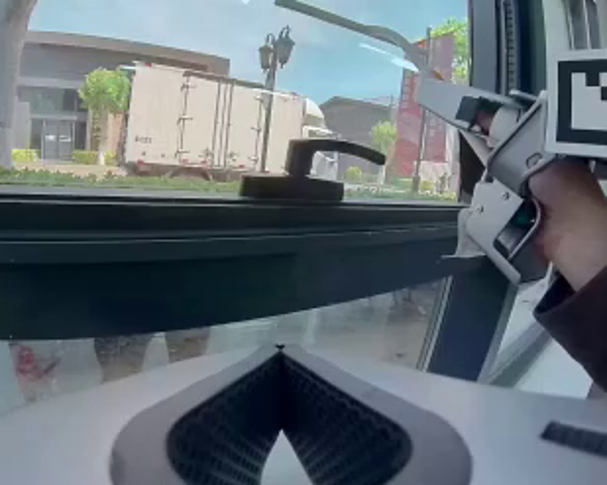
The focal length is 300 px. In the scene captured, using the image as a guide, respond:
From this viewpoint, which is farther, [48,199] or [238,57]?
[238,57]

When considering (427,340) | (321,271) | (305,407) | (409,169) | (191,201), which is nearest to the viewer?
(305,407)

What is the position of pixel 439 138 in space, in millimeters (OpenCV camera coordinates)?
(235, -173, 468)

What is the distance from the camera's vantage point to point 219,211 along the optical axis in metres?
0.23

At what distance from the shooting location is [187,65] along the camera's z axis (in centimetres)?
23.3

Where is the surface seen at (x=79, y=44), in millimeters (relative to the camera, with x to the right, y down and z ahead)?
(-190, -166, 177)

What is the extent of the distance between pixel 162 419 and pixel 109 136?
0.802ft

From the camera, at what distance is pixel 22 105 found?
0.549ft

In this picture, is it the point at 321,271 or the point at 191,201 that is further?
the point at 321,271

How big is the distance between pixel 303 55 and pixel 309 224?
0.632 feet

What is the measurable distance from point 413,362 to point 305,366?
64.7cm

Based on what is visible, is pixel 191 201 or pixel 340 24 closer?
pixel 191 201

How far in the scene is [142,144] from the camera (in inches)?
9.18

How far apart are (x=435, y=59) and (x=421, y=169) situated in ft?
0.62

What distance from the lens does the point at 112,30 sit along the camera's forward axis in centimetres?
18.8

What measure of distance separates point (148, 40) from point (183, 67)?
0.04 metres

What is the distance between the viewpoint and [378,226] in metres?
0.33

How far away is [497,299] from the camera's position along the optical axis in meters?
0.54

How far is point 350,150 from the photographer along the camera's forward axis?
317 mm

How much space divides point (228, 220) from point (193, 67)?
152 mm

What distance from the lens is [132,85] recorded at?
21.4 cm

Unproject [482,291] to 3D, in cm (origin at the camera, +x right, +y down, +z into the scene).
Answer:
(35.9, 10.5, 56.1)

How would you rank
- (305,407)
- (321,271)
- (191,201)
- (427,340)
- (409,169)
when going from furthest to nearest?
(427,340) > (409,169) > (321,271) > (191,201) > (305,407)
